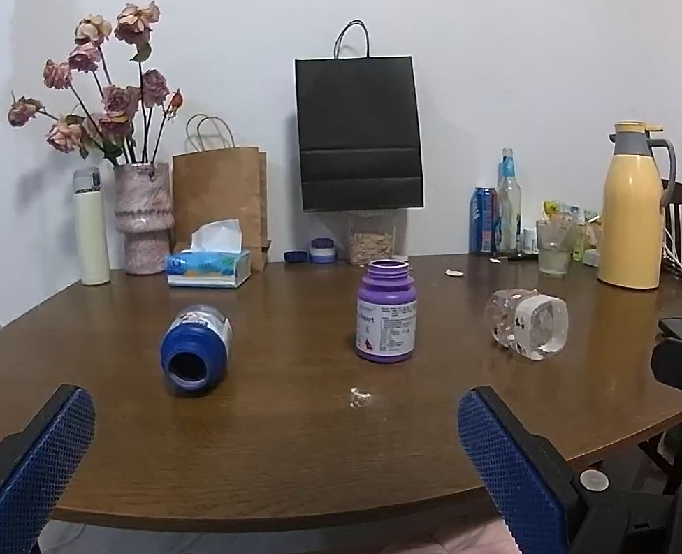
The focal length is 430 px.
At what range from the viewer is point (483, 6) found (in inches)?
36.84

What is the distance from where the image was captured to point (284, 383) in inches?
15.46

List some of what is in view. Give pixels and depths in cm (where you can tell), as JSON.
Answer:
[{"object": "clear glass cup", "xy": [530, 325]}, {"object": "brown wooden table", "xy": [278, 448], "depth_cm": 29.3}, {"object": "upright purple bottle", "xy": [386, 320], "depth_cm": 42.3}, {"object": "blue jar", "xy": [196, 351], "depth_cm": 34.3}]

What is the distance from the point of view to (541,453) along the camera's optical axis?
0.081m

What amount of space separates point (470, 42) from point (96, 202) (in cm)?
95.9

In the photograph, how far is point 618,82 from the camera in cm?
105.2

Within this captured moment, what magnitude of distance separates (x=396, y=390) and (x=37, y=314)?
555 millimetres

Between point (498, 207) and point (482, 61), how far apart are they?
14.87 inches

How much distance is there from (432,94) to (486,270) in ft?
1.454

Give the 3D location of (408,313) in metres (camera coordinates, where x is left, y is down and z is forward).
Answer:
(-0.068, 0.036, 0.428)

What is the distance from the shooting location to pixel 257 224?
86.5 cm

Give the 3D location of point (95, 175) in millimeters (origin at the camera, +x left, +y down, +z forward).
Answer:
(464, -195, 709)

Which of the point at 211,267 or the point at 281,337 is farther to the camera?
the point at 211,267

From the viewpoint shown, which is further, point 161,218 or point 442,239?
point 442,239

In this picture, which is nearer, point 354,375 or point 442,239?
point 354,375

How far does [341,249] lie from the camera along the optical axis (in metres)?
0.993

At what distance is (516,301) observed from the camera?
439 mm

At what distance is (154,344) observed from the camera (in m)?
0.471
